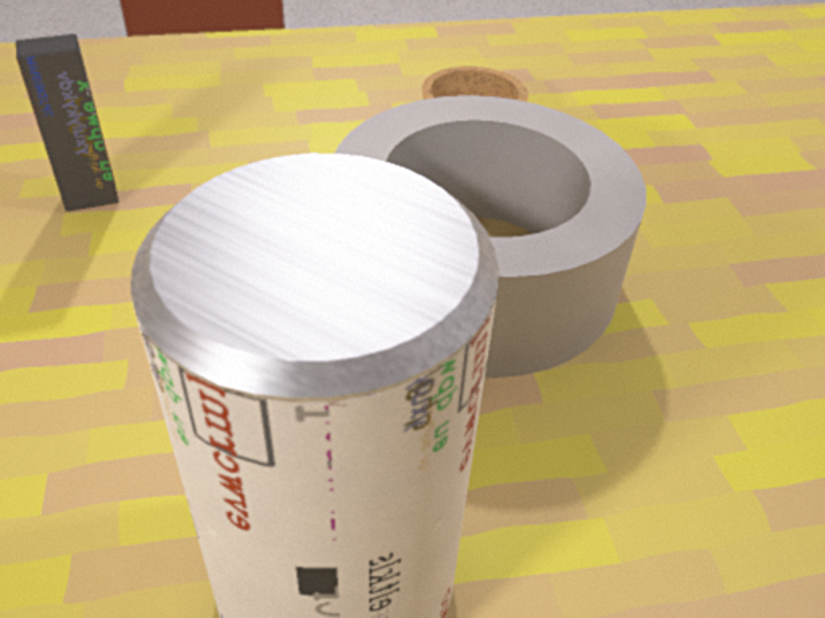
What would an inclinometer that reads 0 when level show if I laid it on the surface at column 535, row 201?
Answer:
90 degrees
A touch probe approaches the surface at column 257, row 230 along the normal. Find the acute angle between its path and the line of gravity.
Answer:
0 degrees
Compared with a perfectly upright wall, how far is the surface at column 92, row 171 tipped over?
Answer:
0 degrees
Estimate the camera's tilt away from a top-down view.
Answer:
47 degrees
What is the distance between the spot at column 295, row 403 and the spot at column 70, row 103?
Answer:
243 mm
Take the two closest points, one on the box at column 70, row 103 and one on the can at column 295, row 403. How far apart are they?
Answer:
171 mm
